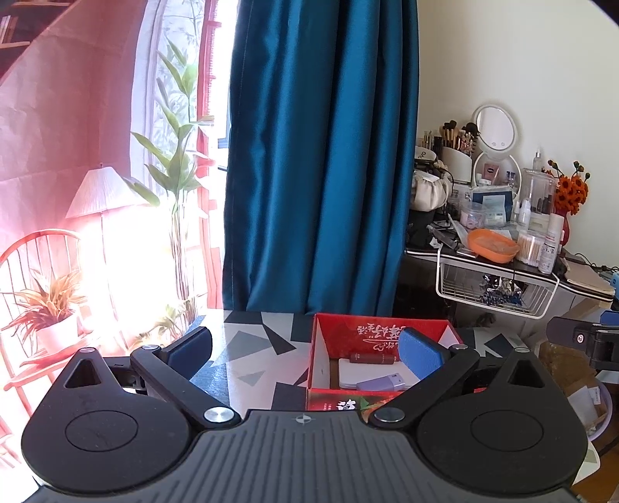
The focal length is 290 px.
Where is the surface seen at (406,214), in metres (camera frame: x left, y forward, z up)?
(-0.240, 0.652, 0.111)

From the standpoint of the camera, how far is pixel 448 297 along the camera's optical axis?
65.5 centimetres

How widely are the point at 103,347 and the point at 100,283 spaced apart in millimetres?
205

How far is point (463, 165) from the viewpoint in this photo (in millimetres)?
862

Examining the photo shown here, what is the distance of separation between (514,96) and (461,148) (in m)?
0.425

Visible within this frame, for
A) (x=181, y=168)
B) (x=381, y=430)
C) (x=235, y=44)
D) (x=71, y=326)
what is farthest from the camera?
(x=181, y=168)

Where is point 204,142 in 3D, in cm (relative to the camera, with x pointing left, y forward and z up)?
(36.3, 94.8, 43.0)

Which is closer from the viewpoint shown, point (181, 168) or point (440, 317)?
point (181, 168)

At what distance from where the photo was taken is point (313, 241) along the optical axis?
2.248ft

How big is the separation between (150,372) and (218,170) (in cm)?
103.9

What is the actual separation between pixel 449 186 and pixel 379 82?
1.147ft

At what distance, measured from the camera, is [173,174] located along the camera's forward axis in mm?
853

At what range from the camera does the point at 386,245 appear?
0.693 meters

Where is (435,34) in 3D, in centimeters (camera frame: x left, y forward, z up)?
(-55.4, 84.5, 95.8)

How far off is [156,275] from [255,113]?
63.9cm

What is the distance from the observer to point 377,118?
568 millimetres

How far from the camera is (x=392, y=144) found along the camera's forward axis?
1.934 feet

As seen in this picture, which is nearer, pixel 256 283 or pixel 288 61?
pixel 288 61

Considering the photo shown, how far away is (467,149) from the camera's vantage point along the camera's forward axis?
843 mm

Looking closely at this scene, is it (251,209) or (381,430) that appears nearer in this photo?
(381,430)

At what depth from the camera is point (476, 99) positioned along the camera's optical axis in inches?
34.56

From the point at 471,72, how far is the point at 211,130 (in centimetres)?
107.2

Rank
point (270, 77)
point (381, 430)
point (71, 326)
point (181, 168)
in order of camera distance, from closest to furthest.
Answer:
point (381, 430), point (270, 77), point (71, 326), point (181, 168)
